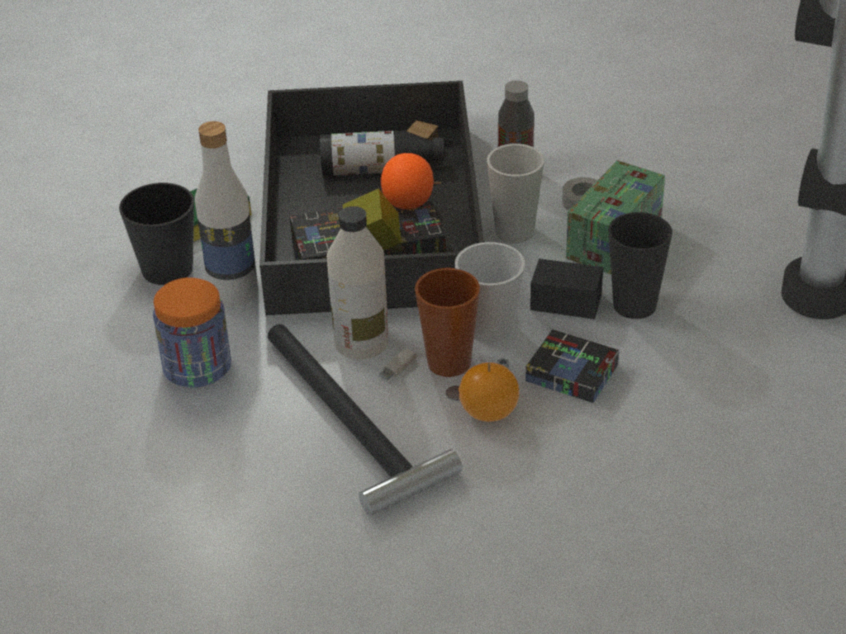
Range to the cup at pixel column 494, row 287?
=> 5.8 ft
From where the camera stands, is the spot at pixel column 242, row 12 or the spot at pixel column 453, row 308 closer?
=> the spot at pixel column 453, row 308
Tell me if the spot at pixel column 437, row 179 is farther away than the jar at pixel column 192, row 333. Write 1 for yes and 0 for no.
=> 1
Which one is closer to the lens, the spot at pixel column 714, row 35 or the spot at pixel column 555, row 375, in this image?
=> the spot at pixel column 555, row 375
how far is it the jar at pixel column 192, row 333 to the cup at pixel column 494, row 287
=> 1.1 ft
How far is the spot at pixel column 714, row 267 from me, looking through this camera?
=> 6.3 ft
How far does the spot at pixel column 453, row 308 sit from the spot at pixel column 242, row 12?
=> 3.0 ft
The spot at pixel column 344, row 295 is how far from the camera?
=> 5.8 ft
